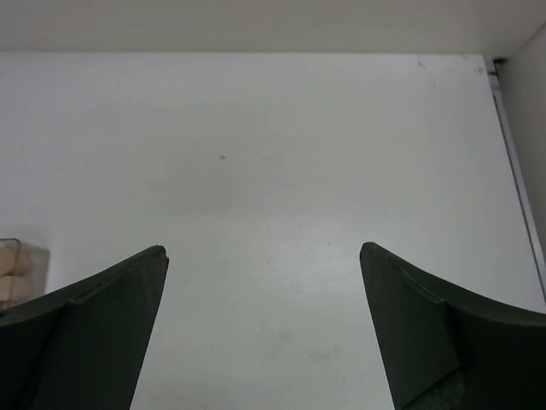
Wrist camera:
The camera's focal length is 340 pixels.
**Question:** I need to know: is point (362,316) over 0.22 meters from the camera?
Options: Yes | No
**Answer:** Yes

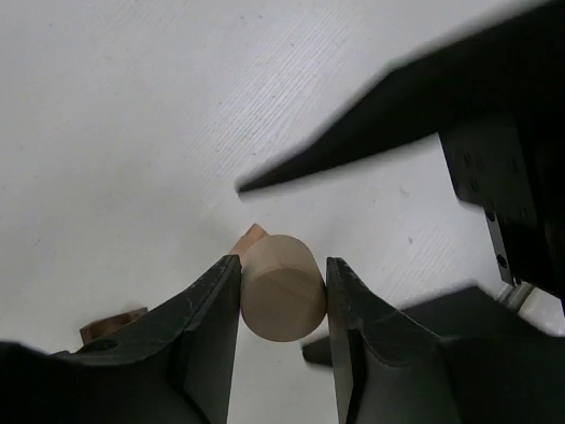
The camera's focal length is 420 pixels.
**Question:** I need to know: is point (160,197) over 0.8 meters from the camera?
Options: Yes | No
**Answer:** No

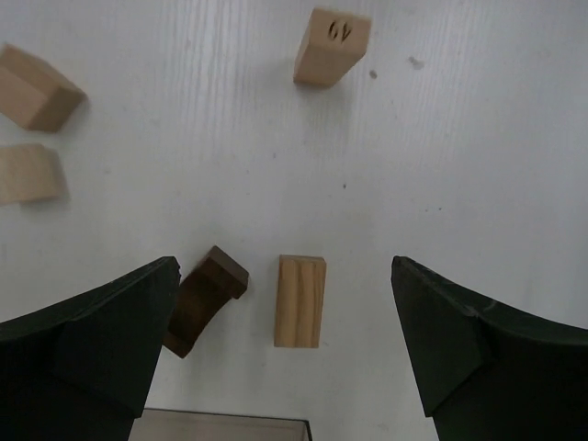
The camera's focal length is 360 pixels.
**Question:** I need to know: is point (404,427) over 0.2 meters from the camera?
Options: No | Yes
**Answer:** Yes

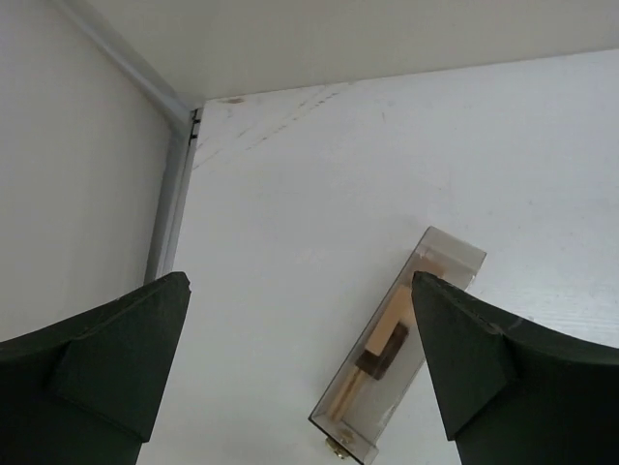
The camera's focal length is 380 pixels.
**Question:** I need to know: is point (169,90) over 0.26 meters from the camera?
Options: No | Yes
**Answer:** Yes

